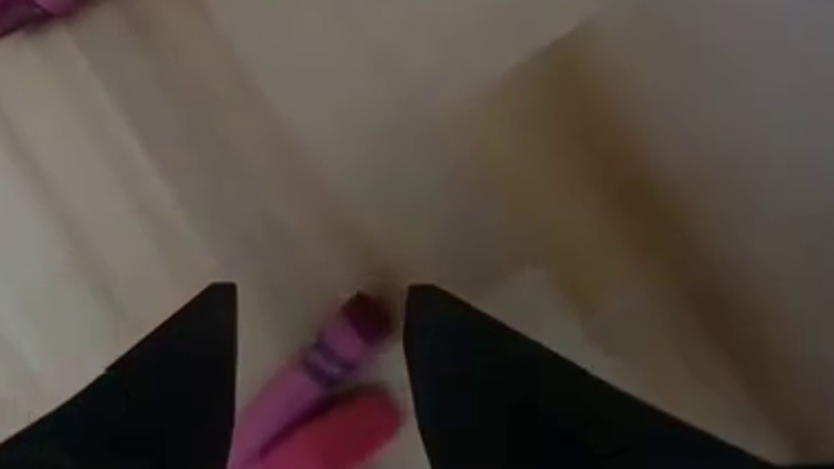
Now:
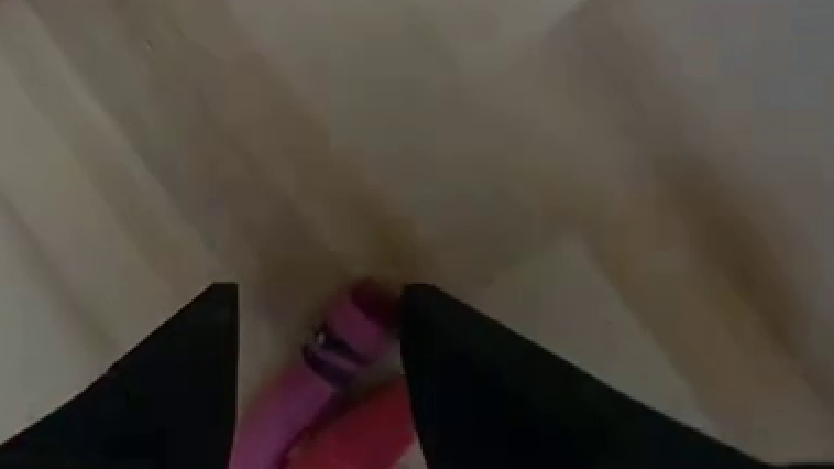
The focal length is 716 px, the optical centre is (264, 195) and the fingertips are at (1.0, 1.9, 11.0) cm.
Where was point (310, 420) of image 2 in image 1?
[293, 417]
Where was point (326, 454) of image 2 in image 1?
[306, 448]
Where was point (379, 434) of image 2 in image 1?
[352, 433]
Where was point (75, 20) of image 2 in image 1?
[110, 54]
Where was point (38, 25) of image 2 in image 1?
[81, 57]
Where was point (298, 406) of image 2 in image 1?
[283, 404]
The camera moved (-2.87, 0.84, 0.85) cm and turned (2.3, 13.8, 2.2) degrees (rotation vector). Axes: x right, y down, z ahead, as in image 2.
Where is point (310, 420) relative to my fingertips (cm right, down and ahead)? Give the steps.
Same point in image 1: (293, 417)
Lens distortion: small
Without the rotation = (293, 417) rotated by (-2.3, -13.8, -2.2) degrees = (127, 455)
Parallax in x = 127 − 310 = -183 px
Pixels from centre = 127 − 264 = -137 px
Depth = (focal length × move right − pixels from centre × move ahead) / parallax = (716 × (-2.87) − (-137) × 0.85) / (-183) = (-2054.92 − (-116.45)) / (-183) = -1938.47 / (-183) = 10.6 cm
Right of the camera = (x − centre x) × depth / focal length = (310 − 264) × 10.6 / 716 = 0.7 cm
Down from the camera = (y − centre y) × depth / focal length = (420 − 195) × 10.6 / 716 = 3.3 cm
From the fingertips = (right, down, depth) − fingertips = (0.7, 3.3, 10.6) − (1.0, 1.9, 11.0) = (-0.3, 1.4, -0.4) cm
If I closed now, would that point be between the fingertips? maybe
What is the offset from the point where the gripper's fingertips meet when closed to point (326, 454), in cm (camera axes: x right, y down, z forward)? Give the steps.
Same point in image 1: (306, 448)
Lens distortion: small
Without the rotation = (306, 448) rotated by (-2.3, -13.8, -2.2) degrees = (142, 486)
Parallax in x = 142 − 326 = -184 px
Pixels from centre = 142 − 264 = -122 px
Depth = (focal length × move right − pixels from centre × move ahead) / parallax = (716 × (-2.87) − (-122) × 0.85) / (-184) = (-2054.92 − (-103.7)) / (-184) = -1951.22 / (-184) = 10.6 cm
Right of the camera = (x − centre x) × depth / focal length = (326 − 264) × 10.6 / 716 = 0.9 cm
Down from the camera = (y − centre y) × depth / focal length = (454 − 195) × 10.6 / 716 = 3.8 cm
From the fingertips = (right, down, depth) − fingertips = (0.9, 3.8, 10.6) − (1.0, 1.9, 11.0) = (-0.1, 1.9, -0.4) cm
If I closed now, would that point be between the fingertips? maybe
